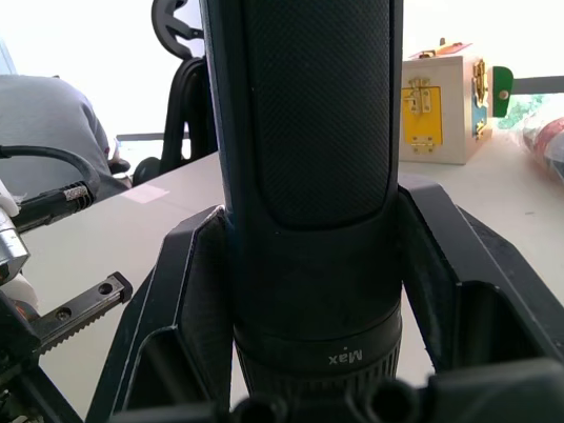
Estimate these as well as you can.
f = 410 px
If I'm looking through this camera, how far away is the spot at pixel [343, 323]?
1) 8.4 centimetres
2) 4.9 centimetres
1)
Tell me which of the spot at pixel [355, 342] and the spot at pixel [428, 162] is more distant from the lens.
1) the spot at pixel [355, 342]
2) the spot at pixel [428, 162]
2)
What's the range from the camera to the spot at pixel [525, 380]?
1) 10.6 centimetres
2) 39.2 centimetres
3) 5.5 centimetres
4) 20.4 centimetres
3)
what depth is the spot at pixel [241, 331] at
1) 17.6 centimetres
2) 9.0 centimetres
2)
